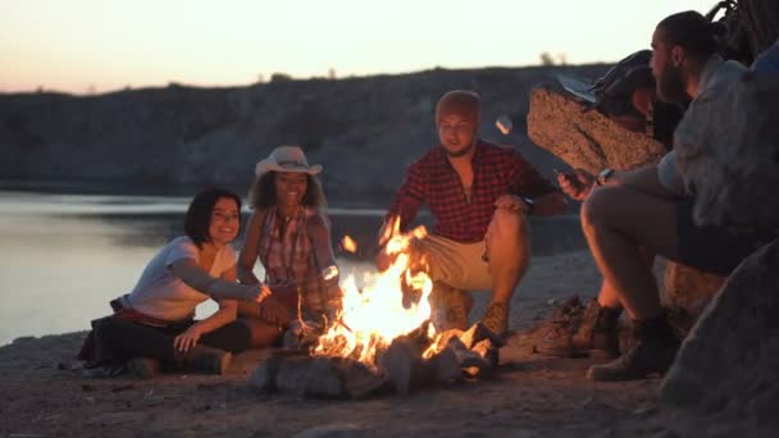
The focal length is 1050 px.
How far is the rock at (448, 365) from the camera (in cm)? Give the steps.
Edge pixels: (442, 349), (454, 383)
Physical size ≈ 14.8 cm
Size in pixels = √((454 - 442)² + (383 - 349)²) = 36 px
Depth = focal length × physical size / size in pixels = 1050 × 14.8 / 36 = 431.7 cm
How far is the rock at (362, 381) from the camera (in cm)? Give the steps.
Edge pixels: (343, 379), (388, 379)
Physical size ≈ 18.2 cm
Size in pixels = 388 - 343 = 45 px
Depth = focal length × physical size / size in pixels = 1050 × 18.2 / 45 = 424.7 cm
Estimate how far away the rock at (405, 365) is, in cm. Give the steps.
Edge pixels: (393, 340), (420, 387)
Physical size ≈ 21.7 cm
Size in pixels = √((420 - 393)² + (387 - 340)²) = 54 px
Depth = focal length × physical size / size in pixels = 1050 × 21.7 / 54 = 421.9 cm
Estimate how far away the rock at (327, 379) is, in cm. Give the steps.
Edge pixels: (304, 388), (345, 388)
Physical size ≈ 16.4 cm
Size in pixels = 345 - 304 = 41 px
Depth = focal length × physical size / size in pixels = 1050 × 16.4 / 41 = 420.0 cm
